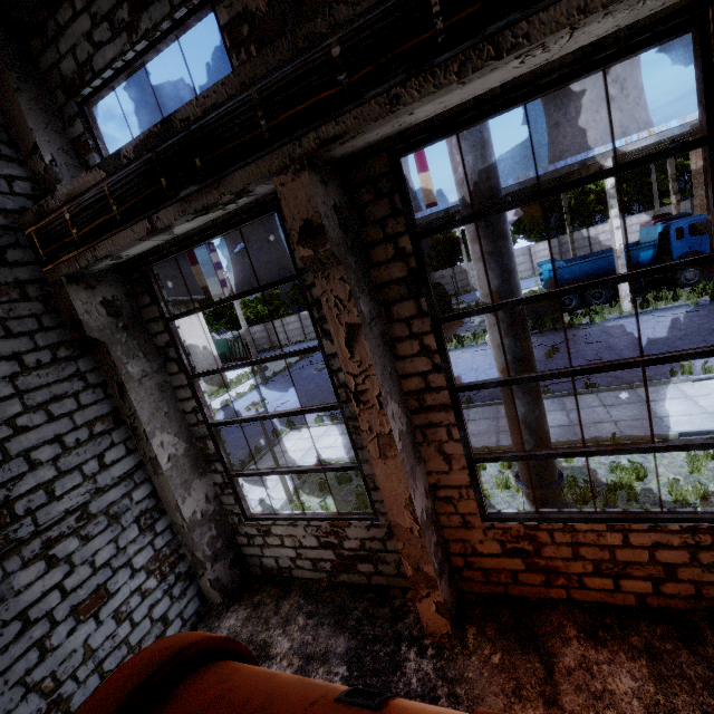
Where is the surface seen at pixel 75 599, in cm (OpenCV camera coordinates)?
(-399, 343, 505)

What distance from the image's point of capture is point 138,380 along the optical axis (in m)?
6.05

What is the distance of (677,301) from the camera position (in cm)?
1805

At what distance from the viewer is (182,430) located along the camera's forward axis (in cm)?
662

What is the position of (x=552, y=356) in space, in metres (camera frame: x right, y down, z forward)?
(8.68, -0.02, 15.82)

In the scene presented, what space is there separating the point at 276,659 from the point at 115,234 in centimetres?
671

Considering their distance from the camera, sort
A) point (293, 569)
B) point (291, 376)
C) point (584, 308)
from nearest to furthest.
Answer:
point (293, 569)
point (584, 308)
point (291, 376)

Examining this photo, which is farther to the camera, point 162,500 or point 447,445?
point 162,500

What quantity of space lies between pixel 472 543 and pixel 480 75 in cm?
570

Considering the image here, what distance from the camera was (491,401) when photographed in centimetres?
1327

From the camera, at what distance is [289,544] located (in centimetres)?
679

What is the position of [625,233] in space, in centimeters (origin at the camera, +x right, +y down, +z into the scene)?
(2943, -1352, 3916)

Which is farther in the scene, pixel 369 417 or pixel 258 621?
pixel 258 621

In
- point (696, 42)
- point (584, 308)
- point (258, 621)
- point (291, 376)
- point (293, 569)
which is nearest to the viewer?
point (696, 42)

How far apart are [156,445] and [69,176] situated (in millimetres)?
4538

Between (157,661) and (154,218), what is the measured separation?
478 centimetres

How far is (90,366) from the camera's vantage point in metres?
5.79

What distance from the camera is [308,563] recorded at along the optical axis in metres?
6.76

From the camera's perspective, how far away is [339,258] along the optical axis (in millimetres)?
3859

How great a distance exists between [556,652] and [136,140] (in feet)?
26.6

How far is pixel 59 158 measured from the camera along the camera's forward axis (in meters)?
5.57

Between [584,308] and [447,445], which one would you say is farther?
[584,308]

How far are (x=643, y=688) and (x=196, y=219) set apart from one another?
7.50 m
